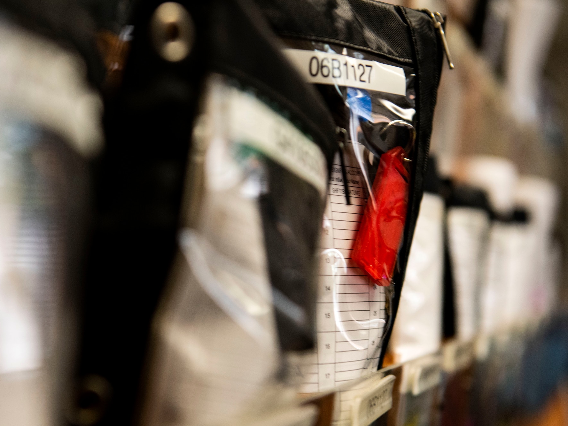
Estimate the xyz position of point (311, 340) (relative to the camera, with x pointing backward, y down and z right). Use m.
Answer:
(-0.28, 0.08, 0.02)

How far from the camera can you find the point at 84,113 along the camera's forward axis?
0.90 feet

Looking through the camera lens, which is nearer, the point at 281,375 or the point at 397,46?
the point at 281,375

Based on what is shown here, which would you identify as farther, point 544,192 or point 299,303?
point 544,192

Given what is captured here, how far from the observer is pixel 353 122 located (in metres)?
0.37

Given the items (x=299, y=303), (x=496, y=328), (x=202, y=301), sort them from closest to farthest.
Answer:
(x=202, y=301) < (x=299, y=303) < (x=496, y=328)

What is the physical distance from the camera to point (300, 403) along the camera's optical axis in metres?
0.31

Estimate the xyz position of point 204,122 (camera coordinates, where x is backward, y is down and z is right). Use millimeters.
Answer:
(-229, -44, -39)

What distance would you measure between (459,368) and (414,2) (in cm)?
52

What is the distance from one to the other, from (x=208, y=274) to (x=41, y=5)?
154mm

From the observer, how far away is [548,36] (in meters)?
1.36

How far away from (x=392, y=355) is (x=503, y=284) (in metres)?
0.52

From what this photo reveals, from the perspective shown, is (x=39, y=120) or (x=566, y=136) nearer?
(x=39, y=120)

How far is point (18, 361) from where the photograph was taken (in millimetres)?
226

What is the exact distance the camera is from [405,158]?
1.30 feet

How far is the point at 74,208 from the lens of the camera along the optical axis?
0.83 ft

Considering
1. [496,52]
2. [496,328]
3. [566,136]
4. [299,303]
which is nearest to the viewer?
[299,303]

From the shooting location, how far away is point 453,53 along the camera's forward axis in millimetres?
807

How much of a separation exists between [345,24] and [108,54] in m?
0.18

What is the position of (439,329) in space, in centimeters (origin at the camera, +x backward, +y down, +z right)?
(-58, 14, 19)

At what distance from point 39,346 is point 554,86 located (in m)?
2.04

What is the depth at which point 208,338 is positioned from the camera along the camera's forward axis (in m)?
0.23

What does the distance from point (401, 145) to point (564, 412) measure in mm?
1680
